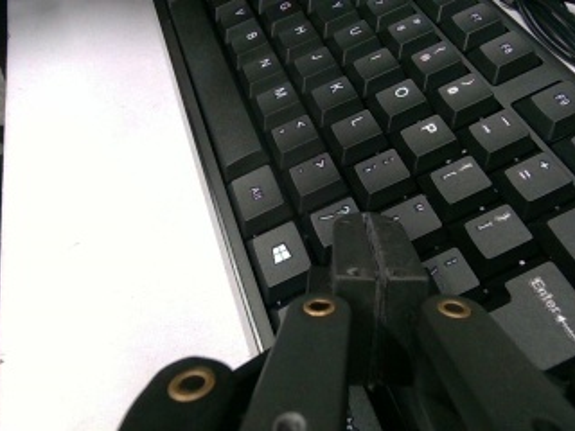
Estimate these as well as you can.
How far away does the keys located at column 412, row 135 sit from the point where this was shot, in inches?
~4.8 inches
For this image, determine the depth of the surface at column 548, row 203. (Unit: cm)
~10.3 centimetres
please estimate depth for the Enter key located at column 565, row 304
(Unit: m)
~0.089 metres
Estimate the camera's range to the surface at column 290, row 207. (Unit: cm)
~12.6 centimetres
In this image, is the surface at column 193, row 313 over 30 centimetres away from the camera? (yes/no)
no
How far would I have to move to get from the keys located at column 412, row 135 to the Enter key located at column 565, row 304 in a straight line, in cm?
~6.5 centimetres
